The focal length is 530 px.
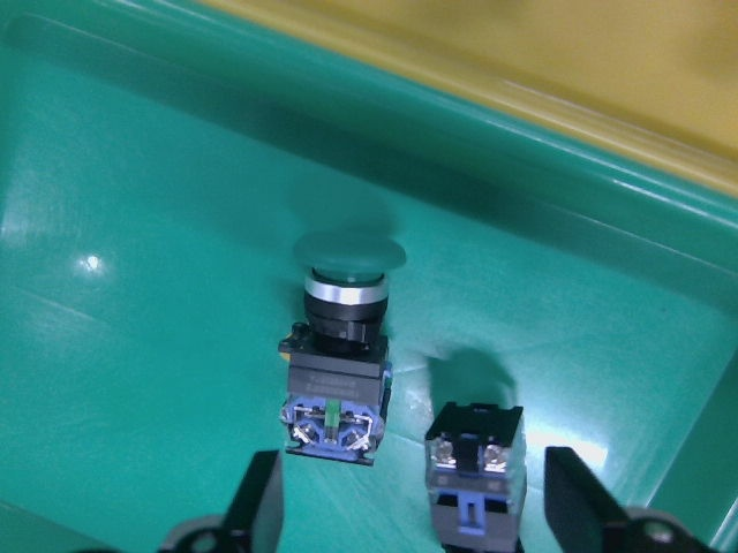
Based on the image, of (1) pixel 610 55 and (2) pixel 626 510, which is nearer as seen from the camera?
(2) pixel 626 510

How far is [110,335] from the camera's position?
221 millimetres

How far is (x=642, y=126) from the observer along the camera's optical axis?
190 mm

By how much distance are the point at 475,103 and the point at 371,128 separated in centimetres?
3.7

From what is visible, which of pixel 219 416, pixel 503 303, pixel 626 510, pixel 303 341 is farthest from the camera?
pixel 219 416

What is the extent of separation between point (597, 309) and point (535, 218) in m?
0.042

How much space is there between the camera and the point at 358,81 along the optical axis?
166 millimetres

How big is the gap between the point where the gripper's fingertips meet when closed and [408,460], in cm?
6.3

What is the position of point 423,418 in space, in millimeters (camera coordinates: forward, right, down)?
(215, 19, 59)

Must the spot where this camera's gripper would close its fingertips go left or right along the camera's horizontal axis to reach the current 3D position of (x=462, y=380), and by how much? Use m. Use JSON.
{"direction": "right", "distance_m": 0.024}

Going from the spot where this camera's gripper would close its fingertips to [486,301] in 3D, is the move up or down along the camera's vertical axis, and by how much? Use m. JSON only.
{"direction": "up", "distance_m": 0.049}

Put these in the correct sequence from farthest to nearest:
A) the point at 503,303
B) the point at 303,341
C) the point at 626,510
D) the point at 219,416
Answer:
the point at 219,416 → the point at 503,303 → the point at 303,341 → the point at 626,510

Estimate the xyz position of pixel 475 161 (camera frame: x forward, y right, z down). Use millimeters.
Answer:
(181, 34, -38)

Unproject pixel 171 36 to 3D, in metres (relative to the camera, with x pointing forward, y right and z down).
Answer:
(0.174, -0.067, -0.077)

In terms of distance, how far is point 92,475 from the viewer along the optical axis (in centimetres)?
23.5

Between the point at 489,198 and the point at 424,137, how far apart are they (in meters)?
0.035

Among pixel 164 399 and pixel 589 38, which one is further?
pixel 164 399

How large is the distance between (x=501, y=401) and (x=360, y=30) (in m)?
0.150

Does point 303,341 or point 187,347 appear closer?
point 303,341

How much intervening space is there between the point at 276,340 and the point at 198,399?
4.4 cm

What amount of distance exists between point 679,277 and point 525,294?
55 millimetres

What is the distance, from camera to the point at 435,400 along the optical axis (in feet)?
0.699

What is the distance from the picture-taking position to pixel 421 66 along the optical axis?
17.4cm

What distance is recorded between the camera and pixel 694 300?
19.4 centimetres

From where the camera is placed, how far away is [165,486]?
0.767 feet

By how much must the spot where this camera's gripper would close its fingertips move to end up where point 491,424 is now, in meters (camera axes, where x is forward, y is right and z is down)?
(0.025, 0.030, -0.007)

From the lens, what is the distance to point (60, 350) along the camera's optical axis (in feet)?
0.736
